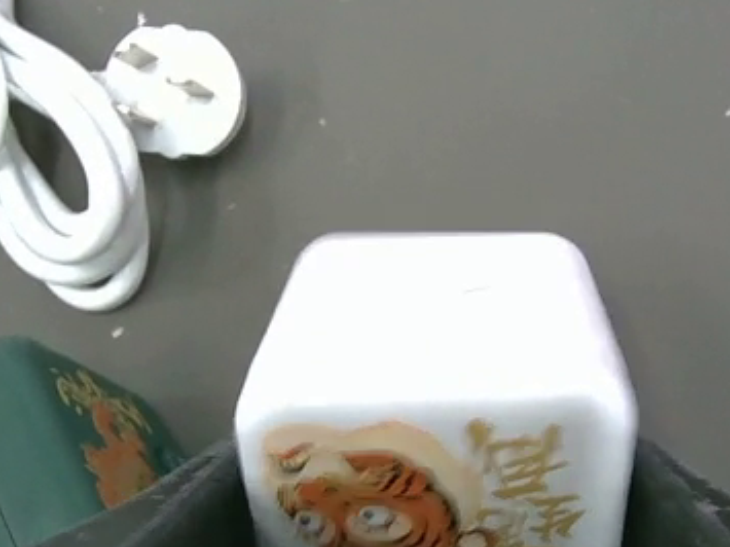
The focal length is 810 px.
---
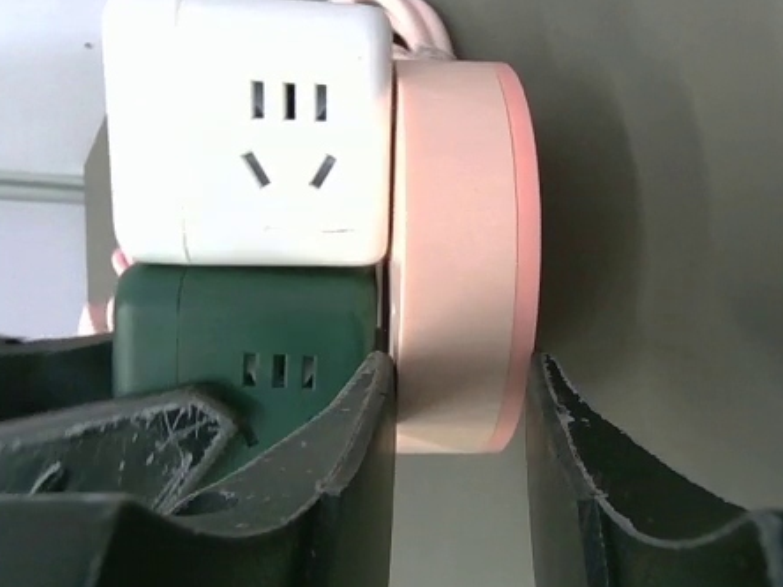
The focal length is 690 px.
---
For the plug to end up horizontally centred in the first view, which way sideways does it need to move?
right

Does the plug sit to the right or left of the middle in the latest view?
left

